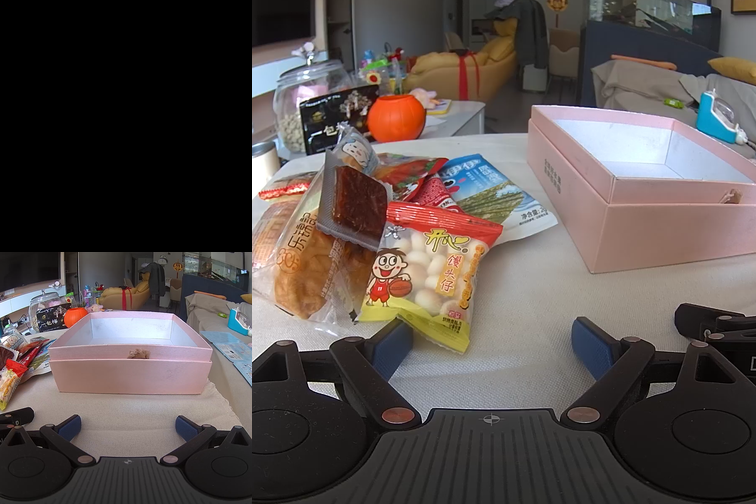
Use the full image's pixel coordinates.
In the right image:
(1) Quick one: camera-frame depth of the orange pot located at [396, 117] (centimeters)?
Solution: Depth: 67.8 centimeters.
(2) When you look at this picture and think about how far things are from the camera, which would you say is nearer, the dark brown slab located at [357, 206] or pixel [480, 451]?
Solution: Pixel [480, 451], by the look of it.
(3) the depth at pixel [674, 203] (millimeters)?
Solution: 174 millimeters.
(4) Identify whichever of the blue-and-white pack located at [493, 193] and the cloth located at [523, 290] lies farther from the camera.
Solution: The blue-and-white pack.
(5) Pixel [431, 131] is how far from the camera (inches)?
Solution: It's roughly 33.6 inches from the lens.
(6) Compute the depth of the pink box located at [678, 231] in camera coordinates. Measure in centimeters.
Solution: Estimated at 18.6 centimeters.
